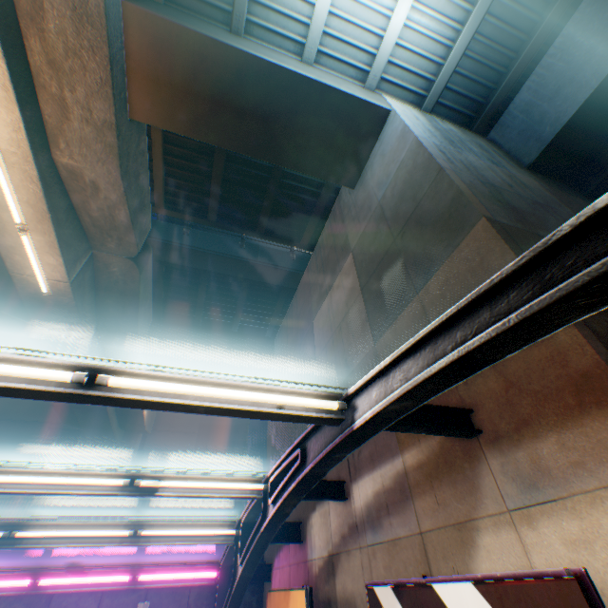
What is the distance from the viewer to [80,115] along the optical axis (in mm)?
6406

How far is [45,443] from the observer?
27609mm

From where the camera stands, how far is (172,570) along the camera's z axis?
8.74 meters

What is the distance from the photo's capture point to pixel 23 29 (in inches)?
213

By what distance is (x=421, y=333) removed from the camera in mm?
2271

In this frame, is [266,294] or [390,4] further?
[266,294]

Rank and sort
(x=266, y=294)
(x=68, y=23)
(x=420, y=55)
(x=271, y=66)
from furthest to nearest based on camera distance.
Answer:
(x=266, y=294)
(x=420, y=55)
(x=271, y=66)
(x=68, y=23)

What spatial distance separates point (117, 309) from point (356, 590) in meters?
11.0

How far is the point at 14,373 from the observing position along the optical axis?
235 centimetres

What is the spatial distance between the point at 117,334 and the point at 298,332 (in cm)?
710

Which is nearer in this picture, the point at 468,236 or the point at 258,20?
the point at 468,236

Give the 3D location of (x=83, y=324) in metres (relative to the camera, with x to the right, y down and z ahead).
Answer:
(-7.50, 0.69, 10.32)

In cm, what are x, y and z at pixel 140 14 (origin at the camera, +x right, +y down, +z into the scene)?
(-320, -565, 594)

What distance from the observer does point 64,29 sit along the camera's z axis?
5438mm

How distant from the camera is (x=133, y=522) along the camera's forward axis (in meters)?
6.79

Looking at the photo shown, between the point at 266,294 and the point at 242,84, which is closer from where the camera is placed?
the point at 242,84

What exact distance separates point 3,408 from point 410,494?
124ft

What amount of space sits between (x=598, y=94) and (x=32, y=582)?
17.6m

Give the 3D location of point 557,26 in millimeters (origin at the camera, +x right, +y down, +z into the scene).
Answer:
(6301, -6916, 7566)

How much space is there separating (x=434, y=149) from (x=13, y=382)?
681 cm

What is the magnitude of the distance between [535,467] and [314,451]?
92.6 inches

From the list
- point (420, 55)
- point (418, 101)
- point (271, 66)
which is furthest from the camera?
point (418, 101)

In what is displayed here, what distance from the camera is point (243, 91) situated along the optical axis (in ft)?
22.7
